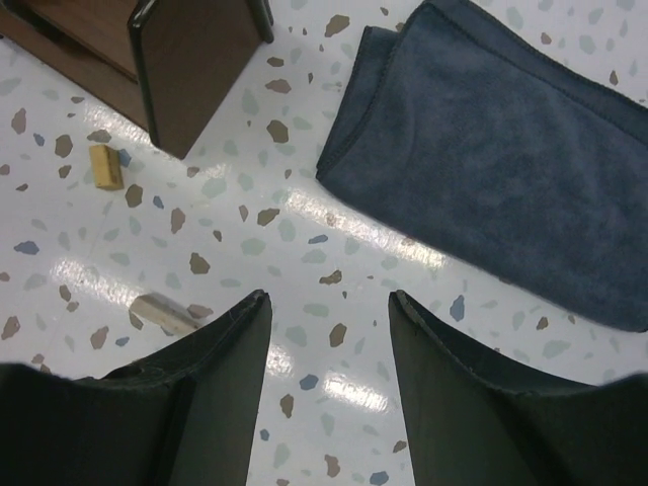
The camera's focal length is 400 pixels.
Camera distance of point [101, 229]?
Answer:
Along the camera's viewing axis, point [101, 229] is 32.6 cm out.
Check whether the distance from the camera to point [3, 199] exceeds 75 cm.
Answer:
nope
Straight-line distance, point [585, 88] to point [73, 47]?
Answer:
A straight line from point [585, 88] to point [73, 47] would be 39.8 cm long.
